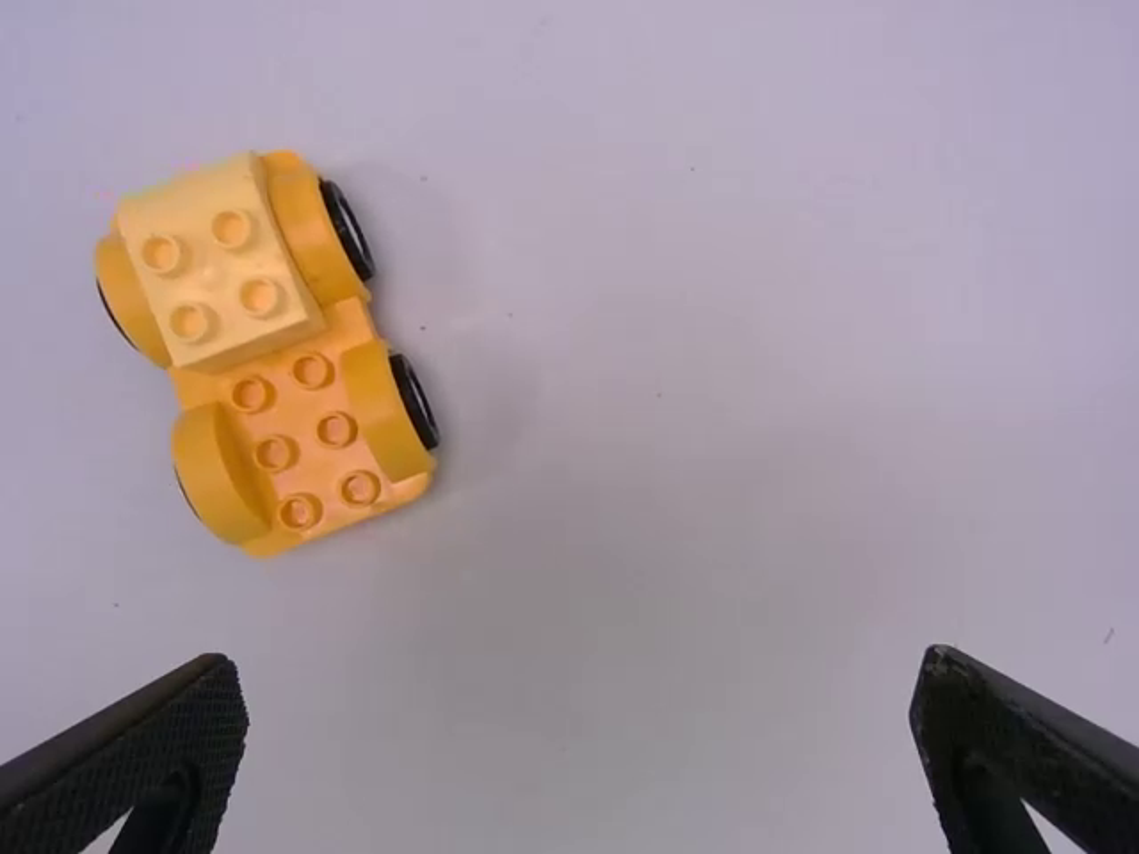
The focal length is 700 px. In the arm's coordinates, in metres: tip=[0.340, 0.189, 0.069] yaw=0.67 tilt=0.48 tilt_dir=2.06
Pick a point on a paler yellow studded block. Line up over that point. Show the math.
Paler yellow studded block: at (235, 267)
Spot straight below the gripper: (542, 564)
Error right in the image ≈ -0.067 m
Error up in the image ≈ 0.073 m
Image right, in the arm's axes = (cos(yaw), sin(yaw)) = (cos(0.67), sin(0.67)) = (0.784, 0.621)
Image up, in the arm's axes = (-sin(yaw), cos(yaw)) = (-0.621, 0.784)
Move = error right · image right + error up · image up = -0.067 · (0.784, 0.621) + 0.073 · (-0.621, 0.784) = (-0.098, 0.016) m
Target = tip + move = (0.340, 0.189) + (-0.098, 0.016) = (0.242, 0.205) m
Length of the move = √((-0.098)² + 0.016²) = 0.099 m
Lined up before the move (within 0.02 m)? 0.099 ≥ 0.02, so no
